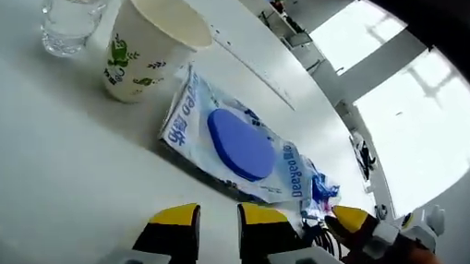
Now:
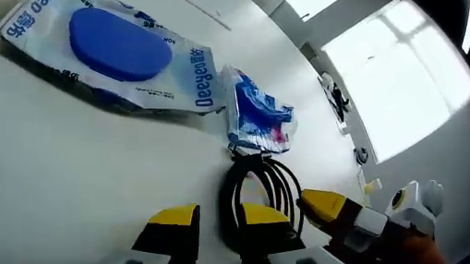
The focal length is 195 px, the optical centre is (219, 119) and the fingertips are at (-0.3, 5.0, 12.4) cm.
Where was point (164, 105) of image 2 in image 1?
[278, 199]
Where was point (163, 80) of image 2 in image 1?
[273, 177]
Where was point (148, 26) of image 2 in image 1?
[255, 124]
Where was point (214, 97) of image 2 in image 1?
[302, 190]
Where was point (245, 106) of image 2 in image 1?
[314, 191]
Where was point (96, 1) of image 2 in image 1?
[220, 99]
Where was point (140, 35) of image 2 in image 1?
[256, 138]
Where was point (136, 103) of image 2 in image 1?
[265, 200]
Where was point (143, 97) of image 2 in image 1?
[267, 194]
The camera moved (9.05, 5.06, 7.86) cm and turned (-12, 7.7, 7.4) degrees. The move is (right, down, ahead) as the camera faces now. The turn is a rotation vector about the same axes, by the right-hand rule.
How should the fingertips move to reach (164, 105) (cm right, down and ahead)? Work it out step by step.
Match in image 1: (278, 199)
Lens distortion: too large to triangulate
Depth by eye ≈ 14.9 cm
Right of the camera = (x − centre x) × depth ÷ focal length = (164 − 219) × 14.9 ÷ 195 = -4.2 cm
Down from the camera = (y − centre y) × depth ÷ focal length = (105 − 119) × 14.9 ÷ 195 = -1.1 cm
Offset = (right, down, depth) − fingertips = (-4.2, -1.1, 14.9) − (-0.3, 5.0, 12.4) = (-3.9, -6.1, 2.5) cm
Is that point where the fingertips would close? no
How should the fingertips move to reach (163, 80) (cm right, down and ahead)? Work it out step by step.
Match in image 1: (273, 177)
Lens distortion: too large to triangulate
Depth by eye ≈ 16.9 cm
Right of the camera ≈ -5.0 cm
Down from the camera ≈ -3.5 cm
Offset = (right, down, depth) − fingertips = (-5.0, -3.5, 16.9) − (-0.3, 5.0, 12.4) = (-4.7, -8.5, 4.5) cm
Is that point where the fingertips would close? no
